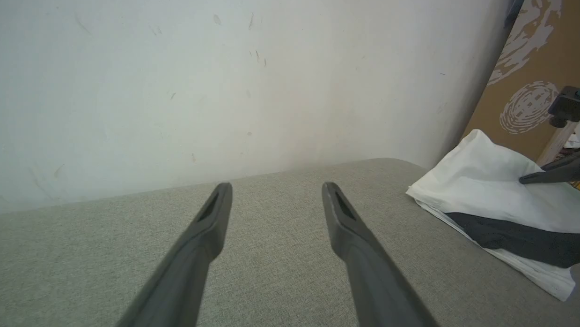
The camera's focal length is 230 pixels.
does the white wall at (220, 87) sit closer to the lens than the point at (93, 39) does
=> no
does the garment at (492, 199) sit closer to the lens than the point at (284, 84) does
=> yes
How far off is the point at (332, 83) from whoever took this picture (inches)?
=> 22.3
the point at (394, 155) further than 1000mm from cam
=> no
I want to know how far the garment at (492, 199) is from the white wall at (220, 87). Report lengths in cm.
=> 48.6
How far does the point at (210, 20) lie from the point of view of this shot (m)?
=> 0.384
